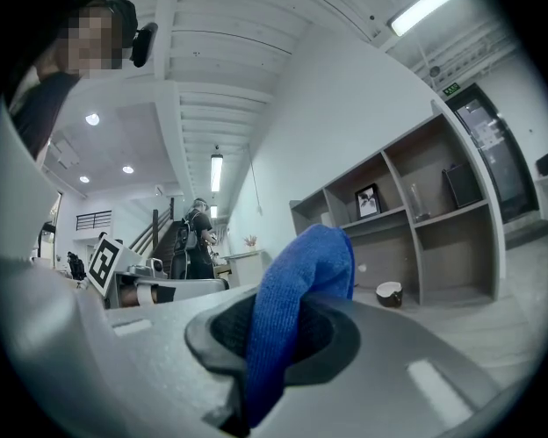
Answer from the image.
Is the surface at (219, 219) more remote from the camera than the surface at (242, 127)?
Yes
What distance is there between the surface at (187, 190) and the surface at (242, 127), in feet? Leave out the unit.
6.6
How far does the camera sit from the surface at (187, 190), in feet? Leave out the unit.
9.3
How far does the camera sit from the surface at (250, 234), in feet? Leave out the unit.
8.0
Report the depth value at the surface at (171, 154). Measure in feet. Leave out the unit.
5.6
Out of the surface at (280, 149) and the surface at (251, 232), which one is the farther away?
surface at (251, 232)
